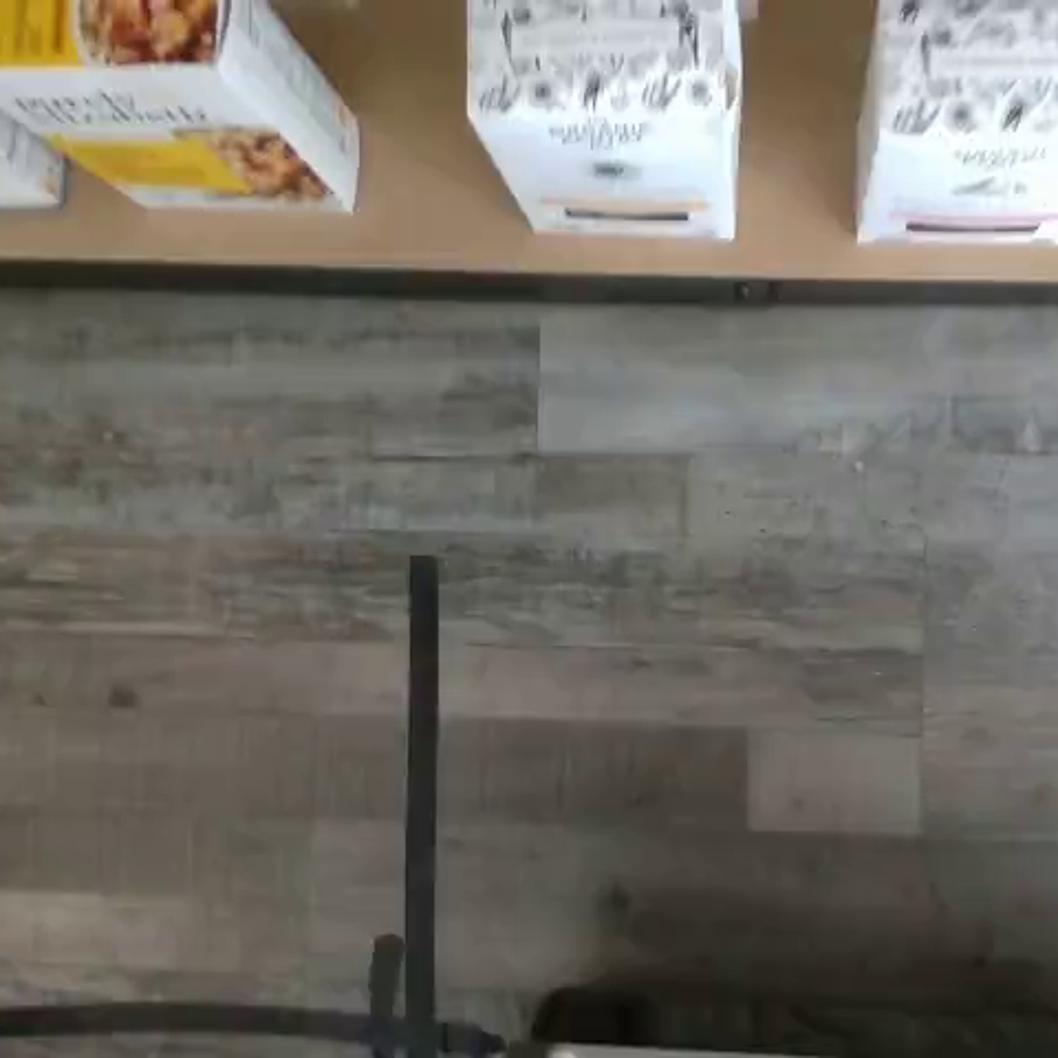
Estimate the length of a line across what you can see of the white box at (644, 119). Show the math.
Real size ≈ 12.3 cm
Endpoints: (472, 119), (739, 119)
Size in pixels = 739 - 472 = 267 px
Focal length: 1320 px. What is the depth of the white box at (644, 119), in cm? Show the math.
Depth = focal length · real size / size in pixels = 1320 · 12.3 / 267 = 60.8 cm
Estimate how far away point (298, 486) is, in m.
0.87
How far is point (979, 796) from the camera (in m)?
0.81
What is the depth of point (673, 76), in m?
0.60
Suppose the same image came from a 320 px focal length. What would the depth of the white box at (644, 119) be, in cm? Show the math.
Depth = focal length · real size / size in pixels = 320 · 12.3 / 267 = 14.7 cm
